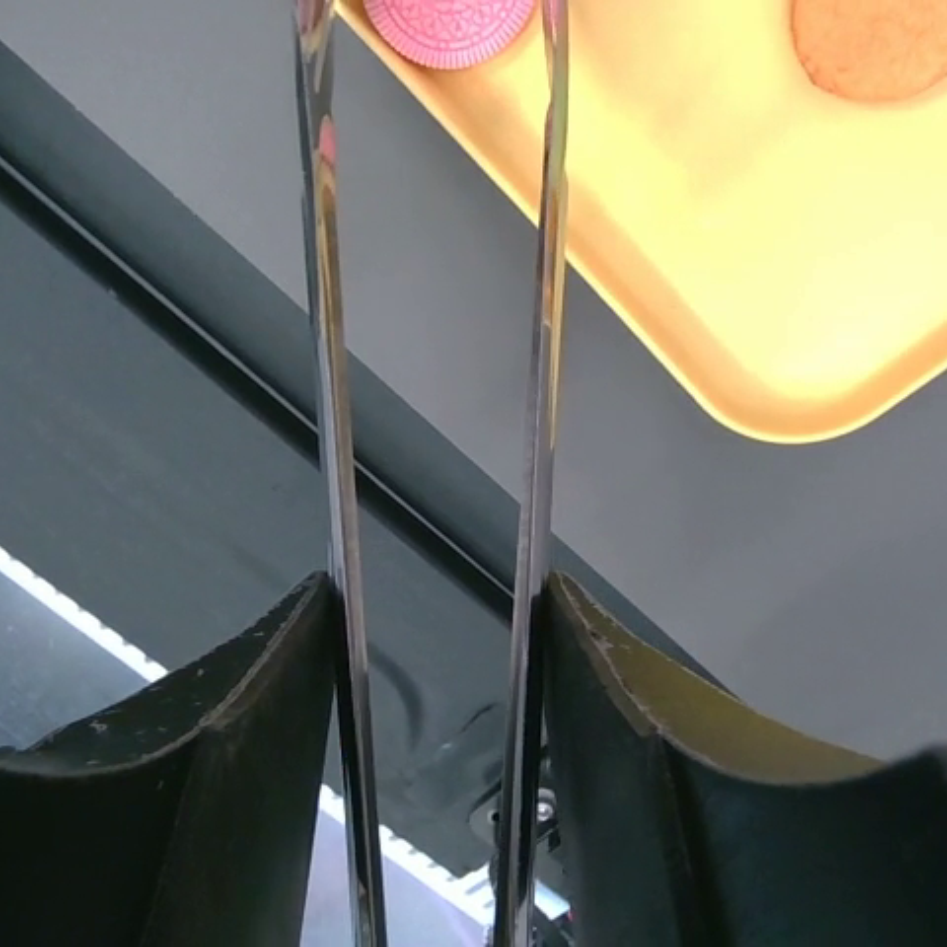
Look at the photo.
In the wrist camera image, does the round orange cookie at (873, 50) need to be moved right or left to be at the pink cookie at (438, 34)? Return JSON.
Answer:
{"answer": "left"}
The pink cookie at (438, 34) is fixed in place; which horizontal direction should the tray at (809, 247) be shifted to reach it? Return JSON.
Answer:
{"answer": "left"}
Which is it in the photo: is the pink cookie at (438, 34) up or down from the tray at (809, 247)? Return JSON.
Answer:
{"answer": "up"}
